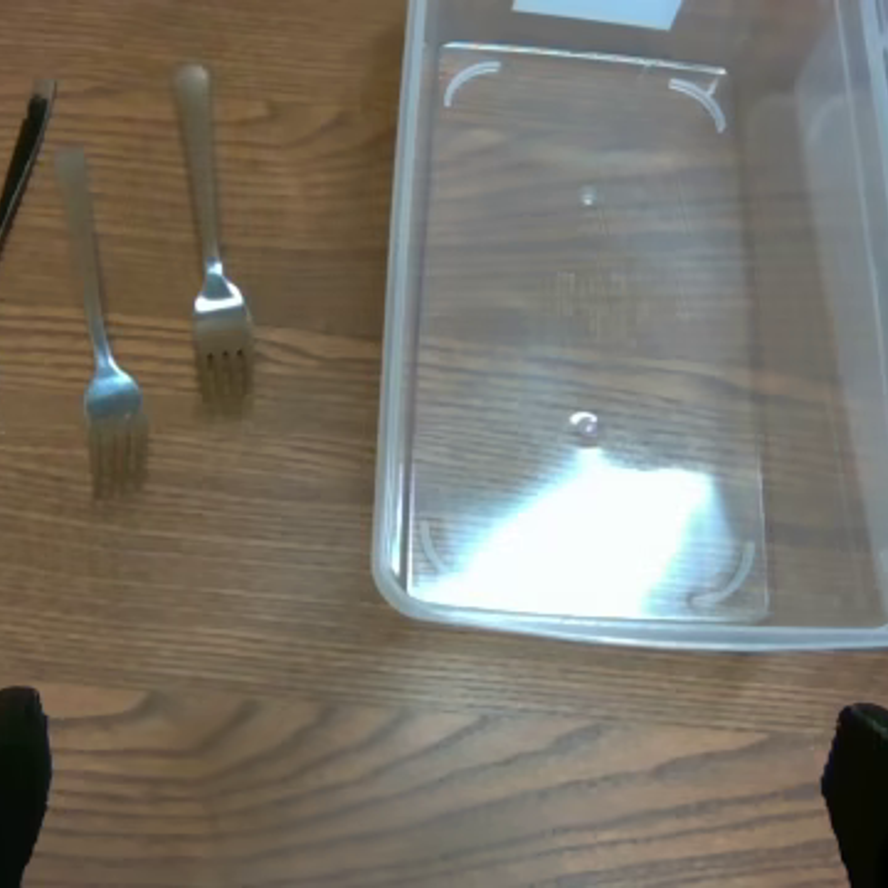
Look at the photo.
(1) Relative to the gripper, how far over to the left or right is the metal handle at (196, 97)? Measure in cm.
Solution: Probably 12.2 cm left.
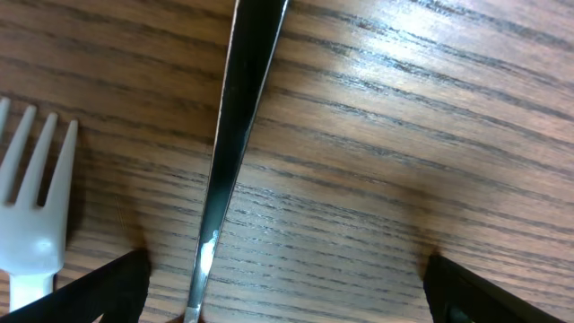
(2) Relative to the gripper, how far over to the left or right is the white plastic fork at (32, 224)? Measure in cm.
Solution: Probably 6.7 cm left.
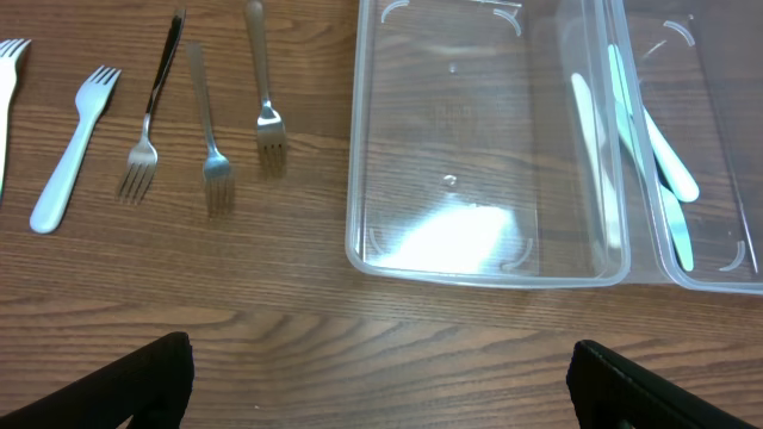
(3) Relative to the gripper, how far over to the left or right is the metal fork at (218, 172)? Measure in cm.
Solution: Probably 14.3 cm left.
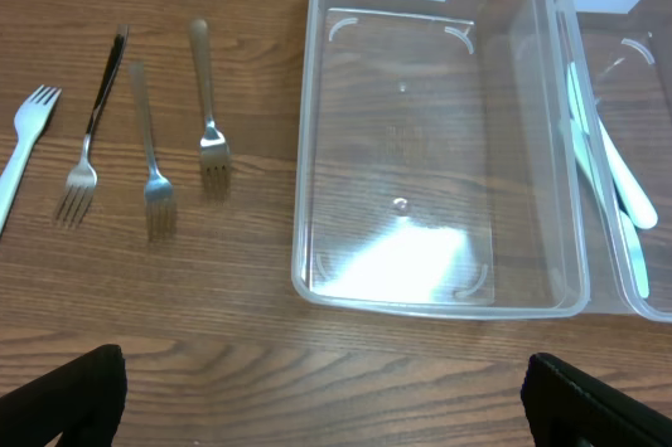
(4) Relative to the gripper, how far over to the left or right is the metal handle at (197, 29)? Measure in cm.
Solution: Probably 12.5 cm left.
